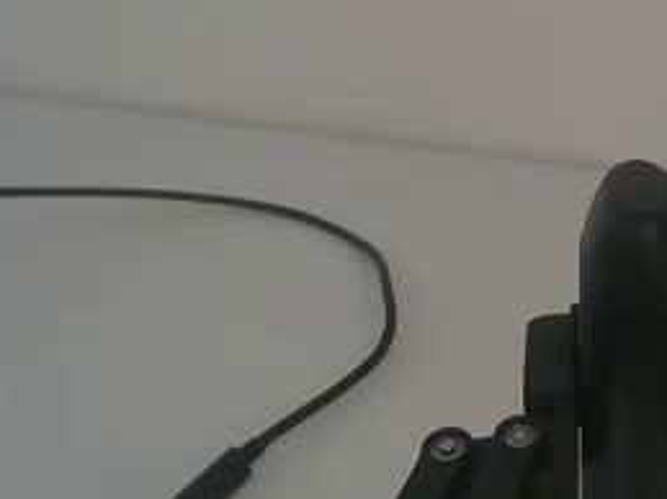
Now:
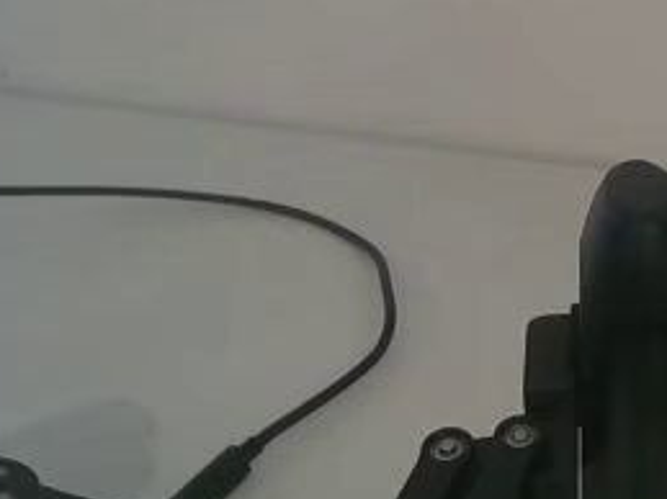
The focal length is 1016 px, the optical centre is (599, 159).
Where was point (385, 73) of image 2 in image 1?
[384, 75]
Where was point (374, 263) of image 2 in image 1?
[374, 265]
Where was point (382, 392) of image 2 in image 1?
[383, 393]
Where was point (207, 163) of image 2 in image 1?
[207, 165]
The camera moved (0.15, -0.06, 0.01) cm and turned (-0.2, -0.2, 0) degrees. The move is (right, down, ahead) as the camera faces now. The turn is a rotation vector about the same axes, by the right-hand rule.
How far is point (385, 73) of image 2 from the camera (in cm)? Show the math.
In image 1: (384, 75)
Lens distortion: small
Without the rotation = (384, 75) rotated by (0.2, 0.2, 0) degrees = (388, 71)
Disparity in x = 388 - 385 = 3 px, too small to triangulate
Depth by eye ~ 60.5 cm
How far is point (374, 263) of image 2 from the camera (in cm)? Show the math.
In image 1: (374, 265)
Lens distortion: small
Without the rotation = (374, 265) rotated by (0.2, 0.2, 0) degrees = (378, 261)
Disparity in x = 378 - 374 = 4 px, too small to triangulate
Depth by eye ~ 42.7 cm
